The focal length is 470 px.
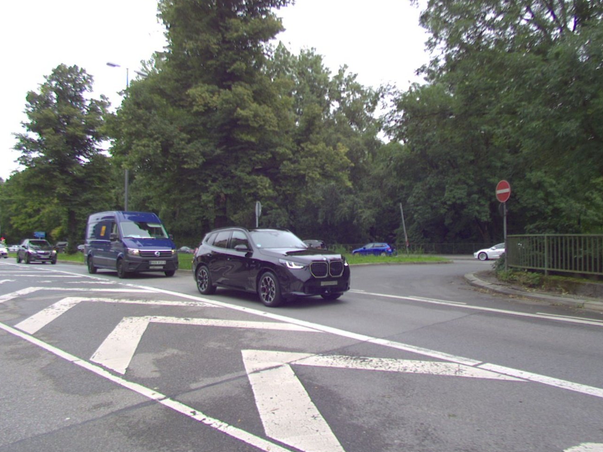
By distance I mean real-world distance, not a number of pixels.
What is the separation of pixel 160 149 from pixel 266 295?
53.9 feet

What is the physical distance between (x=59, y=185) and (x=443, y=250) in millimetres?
37220

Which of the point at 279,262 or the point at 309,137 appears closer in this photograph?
the point at 279,262

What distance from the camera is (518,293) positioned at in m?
11.0

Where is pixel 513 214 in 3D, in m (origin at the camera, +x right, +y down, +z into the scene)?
(21.08, -1.08, 45.69)

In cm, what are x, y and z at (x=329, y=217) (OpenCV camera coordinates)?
(316, -88, 5146)

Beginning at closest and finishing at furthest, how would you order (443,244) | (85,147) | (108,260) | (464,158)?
(108,260) < (85,147) < (464,158) < (443,244)

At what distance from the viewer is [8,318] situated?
8.85 metres

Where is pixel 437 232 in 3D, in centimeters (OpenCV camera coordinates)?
(1478, 66, 5000)

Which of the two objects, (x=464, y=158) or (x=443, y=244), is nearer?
(x=464, y=158)

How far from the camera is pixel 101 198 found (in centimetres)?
3975

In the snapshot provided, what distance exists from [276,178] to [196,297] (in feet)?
41.1

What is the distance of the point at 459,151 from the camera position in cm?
4059

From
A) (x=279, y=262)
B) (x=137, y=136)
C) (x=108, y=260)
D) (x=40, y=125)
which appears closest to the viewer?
(x=279, y=262)

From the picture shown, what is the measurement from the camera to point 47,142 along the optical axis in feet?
122

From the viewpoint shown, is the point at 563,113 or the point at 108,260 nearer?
the point at 563,113

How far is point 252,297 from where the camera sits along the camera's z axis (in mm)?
11251

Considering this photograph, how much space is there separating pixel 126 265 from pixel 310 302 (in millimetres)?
9429

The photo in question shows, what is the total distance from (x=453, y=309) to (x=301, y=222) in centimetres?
4461

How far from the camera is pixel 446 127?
15393mm

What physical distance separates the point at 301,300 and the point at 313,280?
105 centimetres

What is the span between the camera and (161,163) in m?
21.3

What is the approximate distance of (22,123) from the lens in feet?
131
